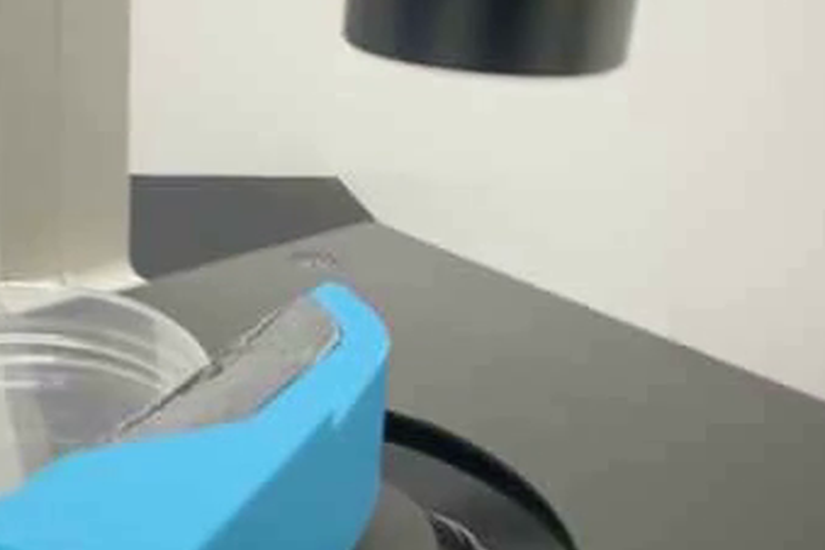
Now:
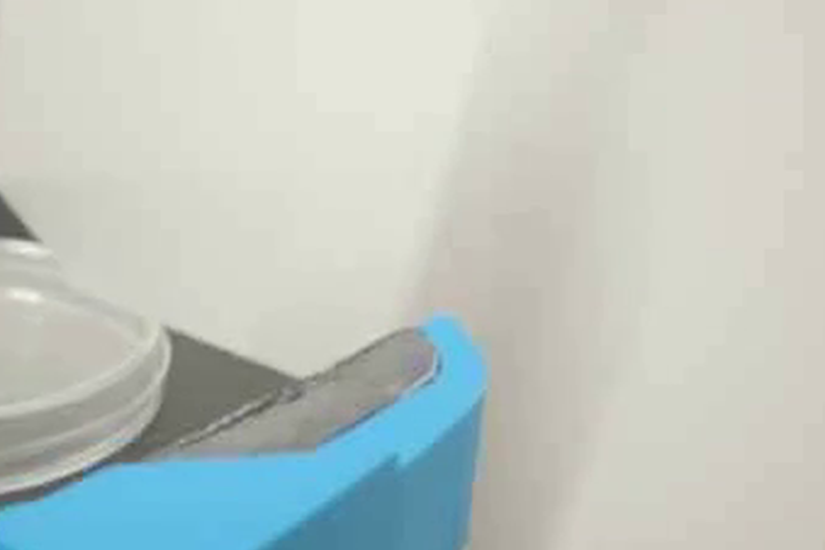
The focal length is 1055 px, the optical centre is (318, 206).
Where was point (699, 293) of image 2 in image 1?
out of view
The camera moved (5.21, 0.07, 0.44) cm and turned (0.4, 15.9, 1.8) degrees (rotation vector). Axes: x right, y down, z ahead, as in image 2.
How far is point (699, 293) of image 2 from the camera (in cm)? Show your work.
Same point in image 1: out of view, so can't triangulate
Depth by eye ≈ 32.1 cm
